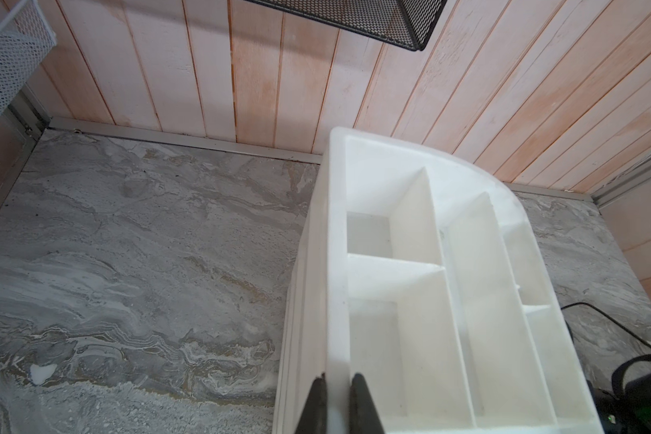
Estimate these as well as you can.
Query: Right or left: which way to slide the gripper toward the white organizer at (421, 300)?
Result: right
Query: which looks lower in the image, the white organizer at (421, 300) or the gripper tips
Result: the gripper tips
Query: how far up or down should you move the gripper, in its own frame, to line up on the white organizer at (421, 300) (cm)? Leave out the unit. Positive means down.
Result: 2.2
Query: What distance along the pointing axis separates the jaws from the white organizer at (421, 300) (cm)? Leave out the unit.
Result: 7.0
